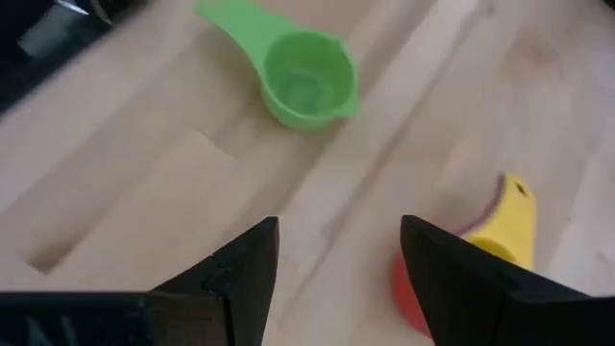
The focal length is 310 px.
For the fingers to point right at the green cup, the wrist-cam view says move up.
The lateral offset of the green cup from the gripper fingertips is 18 mm to the left.
For the fingertips to be even with the green cup, the arm must advance 173 mm.
